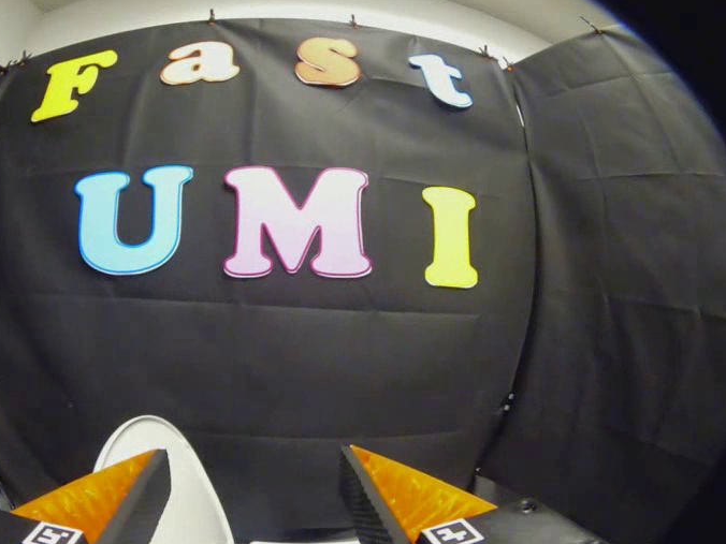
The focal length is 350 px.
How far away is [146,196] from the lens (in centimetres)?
77.2

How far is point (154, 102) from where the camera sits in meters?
0.794

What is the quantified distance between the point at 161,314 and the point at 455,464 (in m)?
1.079

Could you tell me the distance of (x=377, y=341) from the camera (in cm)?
89.0

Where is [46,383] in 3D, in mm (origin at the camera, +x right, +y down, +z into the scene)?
(-902, 372, 640)

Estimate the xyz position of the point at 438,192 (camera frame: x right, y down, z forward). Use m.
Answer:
(0.227, -0.257, 0.950)

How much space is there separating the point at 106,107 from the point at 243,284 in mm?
816

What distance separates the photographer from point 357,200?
0.901 metres

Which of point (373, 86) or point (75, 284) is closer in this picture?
point (75, 284)

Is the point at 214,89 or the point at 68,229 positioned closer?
the point at 68,229

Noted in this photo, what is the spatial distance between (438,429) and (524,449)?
34.6cm

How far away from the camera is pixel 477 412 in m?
0.970

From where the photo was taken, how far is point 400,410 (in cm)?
90.6

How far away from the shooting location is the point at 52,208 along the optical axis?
27.07 inches

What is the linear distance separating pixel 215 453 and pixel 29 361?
0.669 metres

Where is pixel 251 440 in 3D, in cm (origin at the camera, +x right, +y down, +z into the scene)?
(-27.8, 53.1, 80.6)

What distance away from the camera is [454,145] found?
97.8cm

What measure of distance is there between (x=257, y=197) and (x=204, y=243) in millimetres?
191

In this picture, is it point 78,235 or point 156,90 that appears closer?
point 78,235

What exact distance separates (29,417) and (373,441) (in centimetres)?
111.4

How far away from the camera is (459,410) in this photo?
0.953 meters
